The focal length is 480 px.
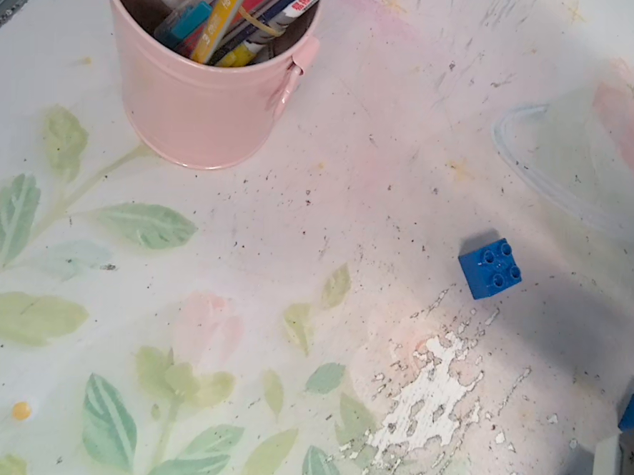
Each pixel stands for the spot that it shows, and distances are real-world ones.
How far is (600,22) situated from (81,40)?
442mm

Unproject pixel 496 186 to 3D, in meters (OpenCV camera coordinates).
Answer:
(0.142, -0.037, 0.362)

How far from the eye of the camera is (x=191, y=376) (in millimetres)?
281

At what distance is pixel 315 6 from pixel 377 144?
0.139 meters

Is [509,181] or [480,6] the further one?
[480,6]

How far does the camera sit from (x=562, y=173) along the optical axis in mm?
382

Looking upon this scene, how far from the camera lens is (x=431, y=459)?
0.307 metres

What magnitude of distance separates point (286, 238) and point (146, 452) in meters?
0.132

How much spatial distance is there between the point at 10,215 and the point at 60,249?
0.030 meters

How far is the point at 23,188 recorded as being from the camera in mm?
279

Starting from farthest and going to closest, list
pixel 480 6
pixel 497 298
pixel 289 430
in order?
1. pixel 480 6
2. pixel 497 298
3. pixel 289 430

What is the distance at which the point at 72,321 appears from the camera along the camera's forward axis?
0.892 ft

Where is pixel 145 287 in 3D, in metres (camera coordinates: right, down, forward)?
(-0.094, 0.026, 0.284)

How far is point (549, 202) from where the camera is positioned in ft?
1.224

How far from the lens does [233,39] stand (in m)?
0.226

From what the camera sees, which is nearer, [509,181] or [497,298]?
[497,298]

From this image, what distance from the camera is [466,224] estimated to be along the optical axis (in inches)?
13.71
